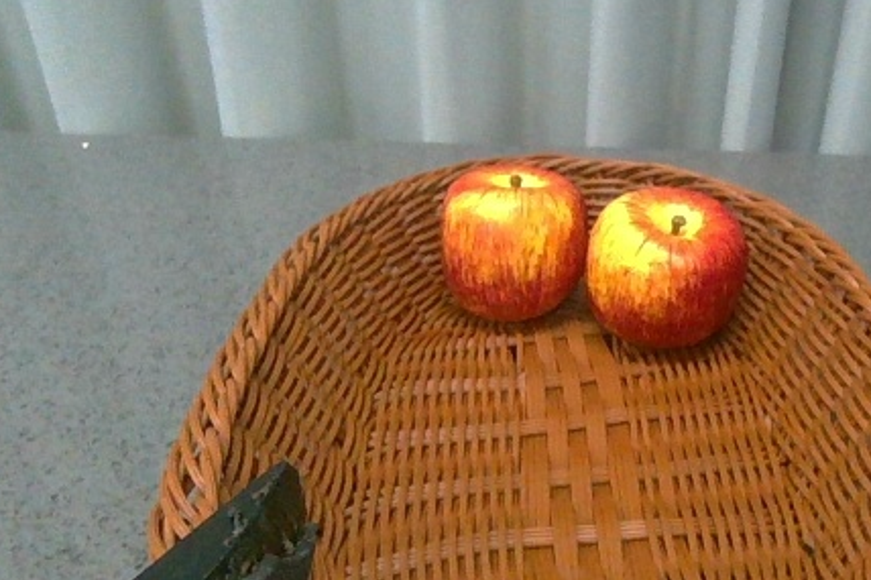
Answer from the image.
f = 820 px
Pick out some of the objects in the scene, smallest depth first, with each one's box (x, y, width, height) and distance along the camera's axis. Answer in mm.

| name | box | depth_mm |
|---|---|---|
| red apple | [586, 187, 163, 161] | 331 |
| red apple | [442, 165, 146, 157] | 351 |

